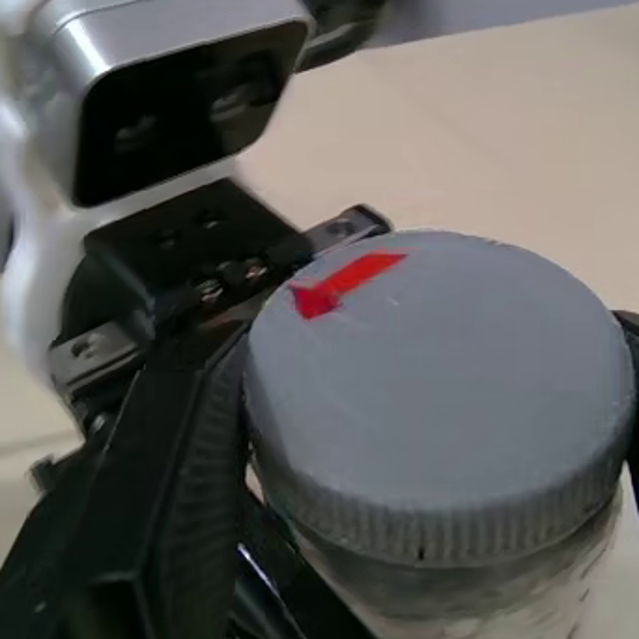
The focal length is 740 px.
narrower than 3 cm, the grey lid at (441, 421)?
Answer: Nope
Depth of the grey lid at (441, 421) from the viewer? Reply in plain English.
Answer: Looking through the camera, the grey lid at (441, 421) is about 8.1 cm away.
